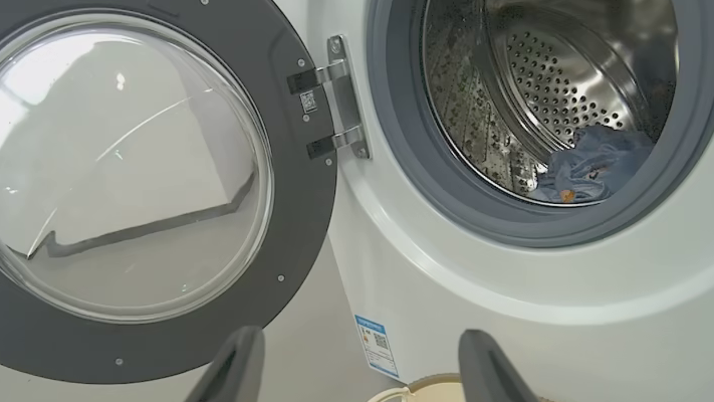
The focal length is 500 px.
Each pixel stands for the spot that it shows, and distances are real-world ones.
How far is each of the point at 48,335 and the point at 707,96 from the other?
563 millimetres

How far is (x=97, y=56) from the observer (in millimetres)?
419

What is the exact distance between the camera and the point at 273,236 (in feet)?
1.759

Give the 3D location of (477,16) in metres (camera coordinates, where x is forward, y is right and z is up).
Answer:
(0.665, 0.154, 0.234)

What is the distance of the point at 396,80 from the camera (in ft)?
1.734

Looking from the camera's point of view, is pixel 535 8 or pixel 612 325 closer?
pixel 612 325

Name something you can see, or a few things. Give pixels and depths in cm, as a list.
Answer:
- steel drum (556, 52): 67.3 cm

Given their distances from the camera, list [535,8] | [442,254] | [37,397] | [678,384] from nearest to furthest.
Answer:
1. [678,384]
2. [442,254]
3. [535,8]
4. [37,397]

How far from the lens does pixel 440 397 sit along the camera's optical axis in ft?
1.801

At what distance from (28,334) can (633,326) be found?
540mm

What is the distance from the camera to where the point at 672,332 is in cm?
39.2

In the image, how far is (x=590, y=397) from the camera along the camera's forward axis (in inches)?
18.69

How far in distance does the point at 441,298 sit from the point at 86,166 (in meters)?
0.388

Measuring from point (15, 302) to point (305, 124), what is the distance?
32.4 cm

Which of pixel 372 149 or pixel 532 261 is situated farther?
pixel 372 149

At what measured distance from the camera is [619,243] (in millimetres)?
415

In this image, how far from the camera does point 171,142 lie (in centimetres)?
45.4

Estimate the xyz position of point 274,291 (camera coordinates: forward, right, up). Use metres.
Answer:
(0.555, -0.094, -0.104)
